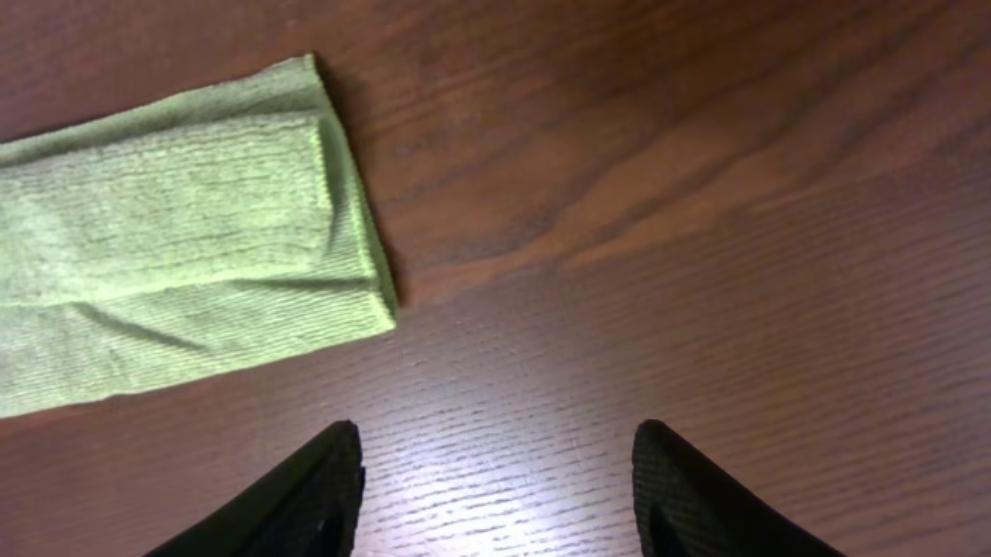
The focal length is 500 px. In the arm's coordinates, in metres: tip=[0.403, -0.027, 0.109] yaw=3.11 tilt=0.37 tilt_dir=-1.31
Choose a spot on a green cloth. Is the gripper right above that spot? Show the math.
Green cloth: at (194, 269)
Where the gripper would land: (523, 338)
Error right in the image ≈ -0.151 m
Error up in the image ≈ 0.027 m
Image right, in the arm's axes = (cos(yaw), sin(yaw)) = (cos(3.11), sin(3.11)) = (-1.000, 0.032)
Image up, in the arm's axes = (-sin(yaw), cos(yaw)) = (-0.032, -1.000)
Move = error right · image right + error up · image up = -0.151 · (-1.000, 0.032) + 0.027 · (-0.032, -1.000) = (0.150, -0.032) m
Goal = tip + move = (0.403, -0.027) + (0.150, -0.032) = (0.553, -0.059) m
Length of the move = √(0.150² + (-0.032)²) = 0.153 m
Lined up (within 0.02 m)? 0.153 ≥ 0.02, so no
